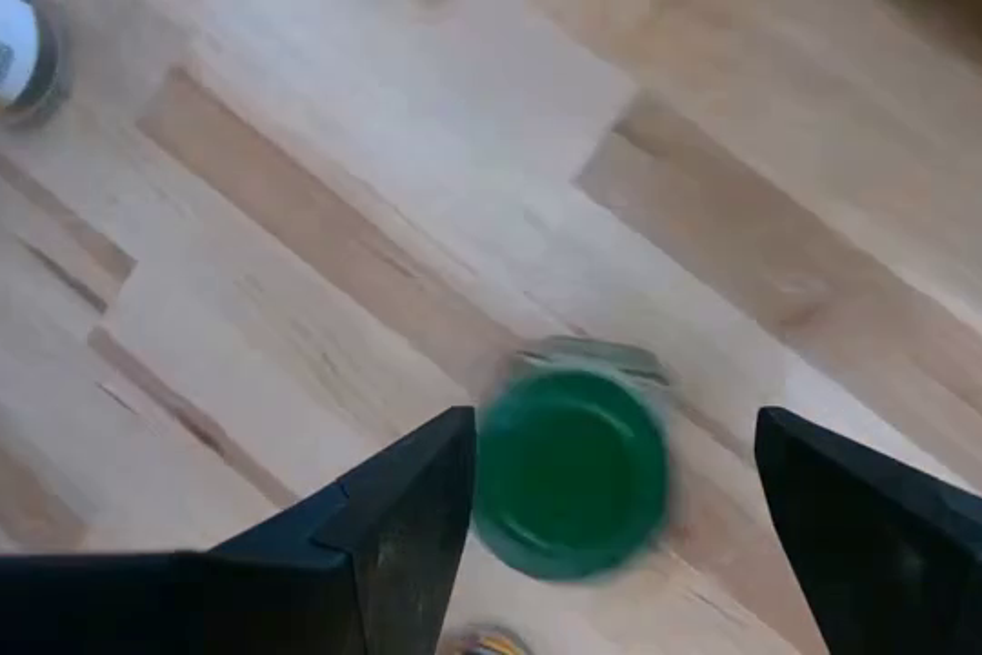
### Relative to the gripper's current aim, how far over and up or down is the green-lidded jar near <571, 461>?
left 0.9cm, then down 0.8cm

